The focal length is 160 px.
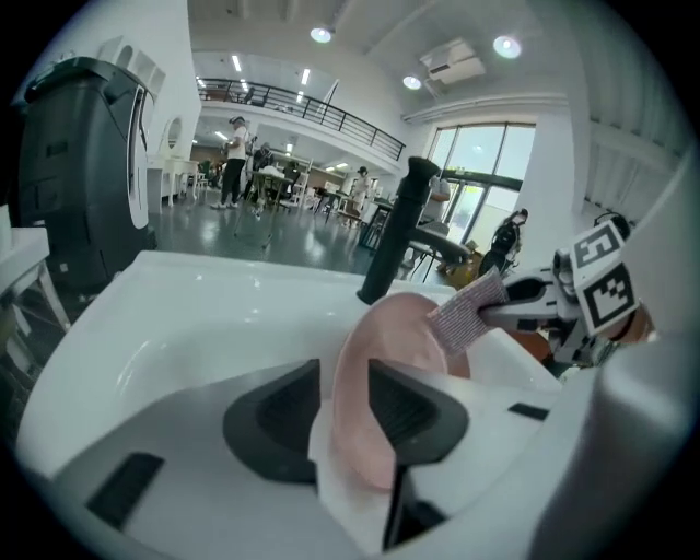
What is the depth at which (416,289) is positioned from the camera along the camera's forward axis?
0.355 metres

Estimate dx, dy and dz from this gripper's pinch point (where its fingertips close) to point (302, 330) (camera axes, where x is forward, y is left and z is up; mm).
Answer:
(58, 56, -2)

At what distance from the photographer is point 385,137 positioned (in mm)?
4577

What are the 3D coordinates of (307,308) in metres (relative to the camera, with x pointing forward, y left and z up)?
(0.194, 0.047, -0.036)

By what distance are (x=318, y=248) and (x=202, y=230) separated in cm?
135.8

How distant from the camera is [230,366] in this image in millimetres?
112

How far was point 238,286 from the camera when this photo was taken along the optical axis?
0.594 feet

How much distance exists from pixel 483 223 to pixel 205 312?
15.501 feet

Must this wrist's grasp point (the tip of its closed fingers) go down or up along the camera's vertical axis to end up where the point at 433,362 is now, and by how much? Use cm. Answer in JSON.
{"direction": "down", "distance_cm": 7.0}

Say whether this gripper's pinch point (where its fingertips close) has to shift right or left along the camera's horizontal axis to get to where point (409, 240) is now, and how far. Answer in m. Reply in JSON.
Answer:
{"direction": "right", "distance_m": 0.072}

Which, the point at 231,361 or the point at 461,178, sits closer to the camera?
the point at 231,361

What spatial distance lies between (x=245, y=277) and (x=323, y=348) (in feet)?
0.443

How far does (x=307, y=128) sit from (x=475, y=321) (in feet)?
20.074

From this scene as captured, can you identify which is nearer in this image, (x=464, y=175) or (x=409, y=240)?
(x=409, y=240)

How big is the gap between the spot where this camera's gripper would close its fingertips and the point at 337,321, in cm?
8.6

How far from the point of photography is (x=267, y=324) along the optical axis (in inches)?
6.25

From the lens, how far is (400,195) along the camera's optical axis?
0.623 ft

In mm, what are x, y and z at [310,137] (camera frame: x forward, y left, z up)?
(4098, 1144, 4392)

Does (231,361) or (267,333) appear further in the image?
(267,333)

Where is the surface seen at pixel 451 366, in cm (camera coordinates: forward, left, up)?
(21.1, -16.0, -13.6)

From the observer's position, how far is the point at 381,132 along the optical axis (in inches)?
176.67

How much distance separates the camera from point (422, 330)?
8.65 inches

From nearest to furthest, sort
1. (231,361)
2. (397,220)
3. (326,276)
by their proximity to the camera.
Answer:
(231,361)
(397,220)
(326,276)

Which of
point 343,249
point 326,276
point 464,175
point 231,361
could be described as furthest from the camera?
point 464,175

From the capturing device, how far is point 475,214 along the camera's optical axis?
330.6 cm

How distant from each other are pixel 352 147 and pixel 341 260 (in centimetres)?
495.9

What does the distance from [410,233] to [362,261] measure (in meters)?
1.857
